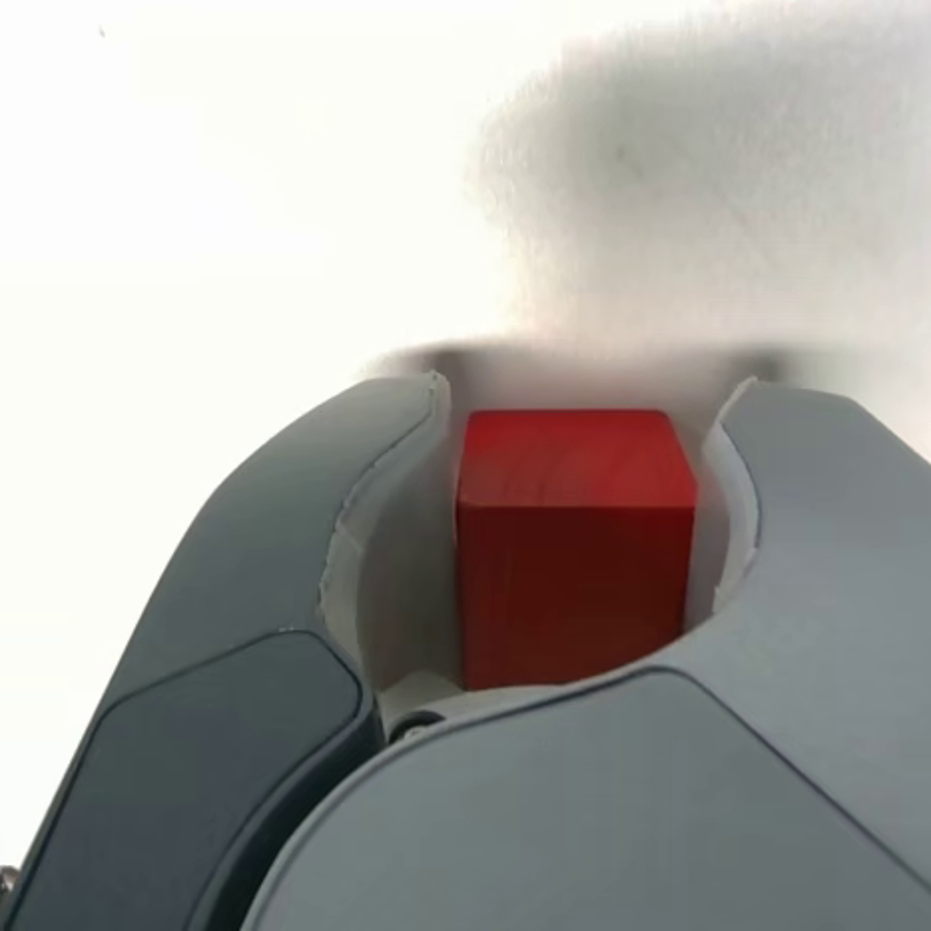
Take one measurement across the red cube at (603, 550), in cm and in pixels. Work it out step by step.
Physical span ≈ 3.7 cm
Edges: (459, 550), (688, 550)
Span in pixels = 688 − 459 = 229 px
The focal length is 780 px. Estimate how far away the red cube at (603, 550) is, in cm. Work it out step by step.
Depth = focal length × physical span / span in pixels = 780 × 3.7 / 229 = 12.6 cm
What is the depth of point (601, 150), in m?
0.135
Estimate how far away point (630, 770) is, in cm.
5.7
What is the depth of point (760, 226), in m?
0.138
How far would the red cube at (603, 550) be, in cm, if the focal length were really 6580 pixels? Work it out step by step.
Depth = focal length × physical span / span in pixels = 6580 × 3.7 / 229 = 106.3 cm
